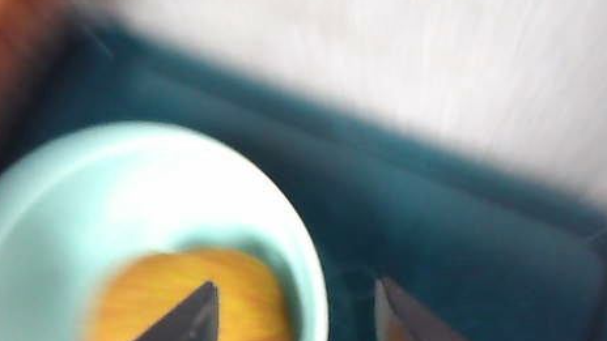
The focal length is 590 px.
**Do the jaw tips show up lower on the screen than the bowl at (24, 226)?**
Yes.

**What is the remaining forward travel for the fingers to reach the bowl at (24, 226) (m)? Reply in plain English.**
Projected onto the approach axis, the distance from the fingertips to the bowl at (24, 226) comes to 0.07 meters.

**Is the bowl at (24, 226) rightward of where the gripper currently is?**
no

